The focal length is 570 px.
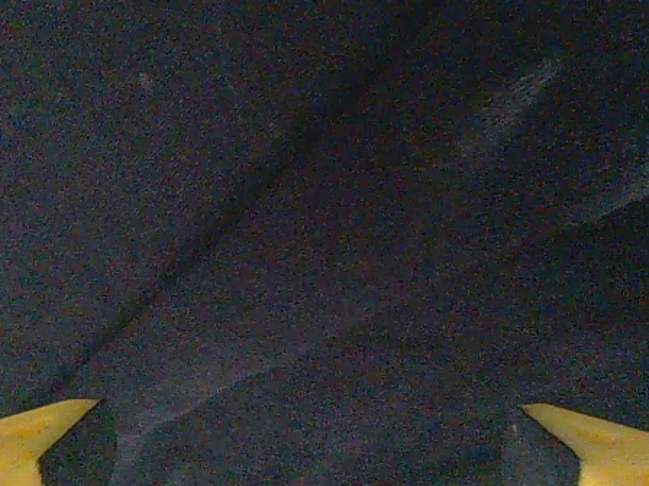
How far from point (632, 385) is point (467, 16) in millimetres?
81

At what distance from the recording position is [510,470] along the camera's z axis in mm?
94

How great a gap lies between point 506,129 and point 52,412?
8.4 cm

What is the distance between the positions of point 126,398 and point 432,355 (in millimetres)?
119

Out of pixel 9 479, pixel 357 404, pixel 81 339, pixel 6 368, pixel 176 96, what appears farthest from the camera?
pixel 6 368

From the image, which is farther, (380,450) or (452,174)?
(380,450)

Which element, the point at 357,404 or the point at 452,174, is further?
the point at 357,404

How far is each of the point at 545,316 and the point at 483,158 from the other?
0.037m

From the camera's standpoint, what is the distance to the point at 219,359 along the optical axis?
0.537ft

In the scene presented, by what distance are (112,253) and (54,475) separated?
9.0 cm

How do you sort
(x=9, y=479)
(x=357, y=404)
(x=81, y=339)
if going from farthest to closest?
(x=81, y=339) > (x=357, y=404) > (x=9, y=479)

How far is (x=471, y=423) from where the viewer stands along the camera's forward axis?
14.1 centimetres

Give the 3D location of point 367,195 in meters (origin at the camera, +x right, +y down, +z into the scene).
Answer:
(0.008, -0.009, 0.113)

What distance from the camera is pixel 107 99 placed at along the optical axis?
124 millimetres

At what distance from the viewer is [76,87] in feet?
0.410

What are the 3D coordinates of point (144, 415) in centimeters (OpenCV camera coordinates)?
(-6.4, 6.1, 20.1)

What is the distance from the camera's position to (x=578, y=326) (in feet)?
0.374

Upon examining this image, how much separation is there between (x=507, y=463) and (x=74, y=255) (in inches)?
5.02

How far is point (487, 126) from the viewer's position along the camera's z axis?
9.6cm

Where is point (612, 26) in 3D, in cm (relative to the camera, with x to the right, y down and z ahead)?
(4.0, -3.0, 8.0)

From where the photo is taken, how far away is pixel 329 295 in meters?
0.133

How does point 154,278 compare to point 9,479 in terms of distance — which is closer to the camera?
point 9,479

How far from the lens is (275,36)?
0.101 m
